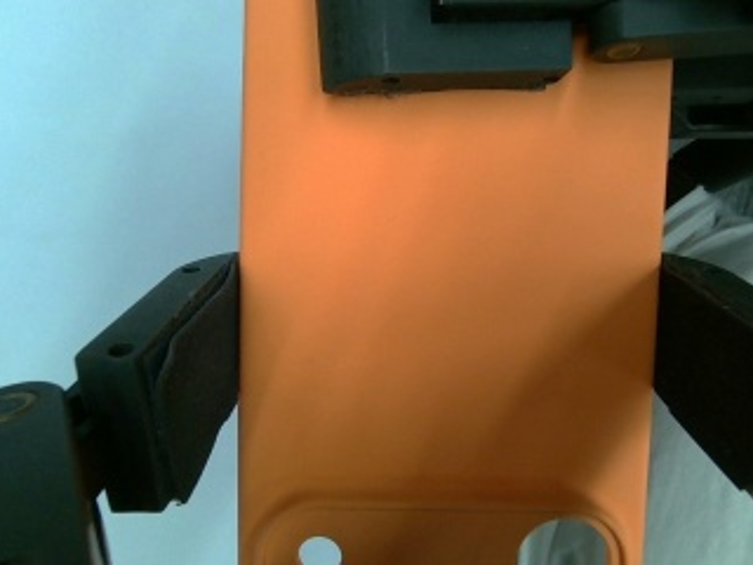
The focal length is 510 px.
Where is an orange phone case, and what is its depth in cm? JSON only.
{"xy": [450, 210], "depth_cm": 8.4}
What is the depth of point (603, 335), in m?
0.09
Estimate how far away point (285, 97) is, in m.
0.08
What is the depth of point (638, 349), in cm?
8.6
